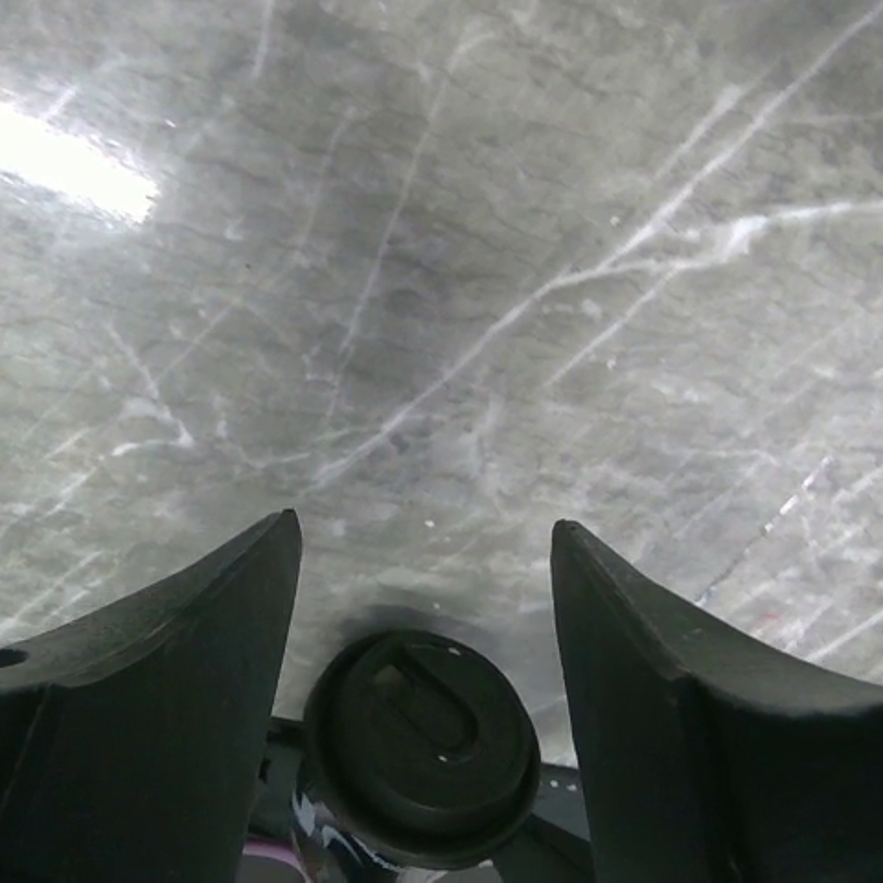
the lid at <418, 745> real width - 87 mm
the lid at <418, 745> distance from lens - 248 mm
